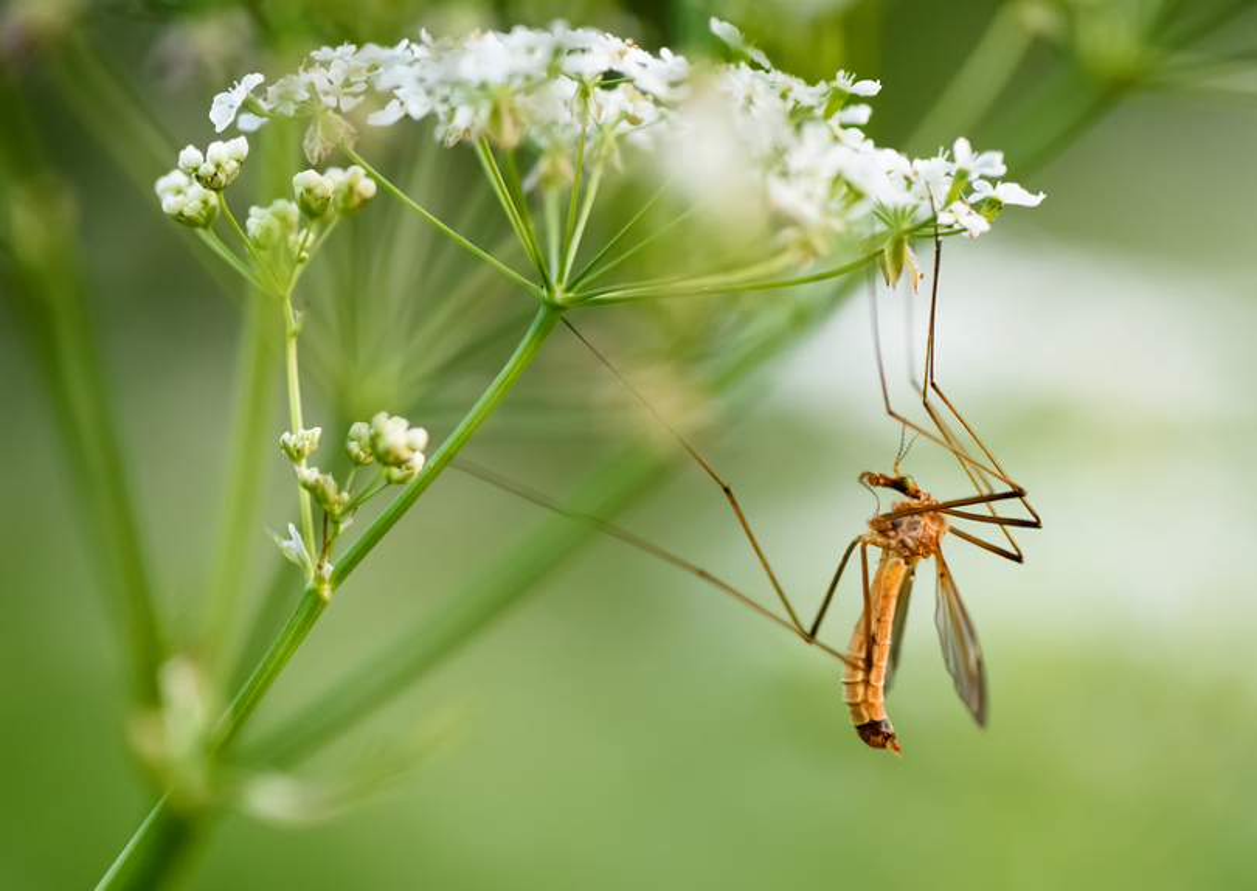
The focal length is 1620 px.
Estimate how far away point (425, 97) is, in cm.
8.8
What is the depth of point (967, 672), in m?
0.131
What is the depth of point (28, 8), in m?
0.111
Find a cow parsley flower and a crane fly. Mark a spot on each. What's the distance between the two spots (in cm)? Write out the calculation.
Cow parsley flower: pixel (654, 118), depth ≈ 9.3 cm
Crane fly: pixel (886, 536), depth ≈ 12.7 cm
Gap in the image plane ≈ 3.2 cm
Depth gap = 12.7 - 9.3 = 3.4 cm
Total distance = √(gap in the image plane² + depth gap²) = √(3.2² + 3.4²) = 4.7 cm
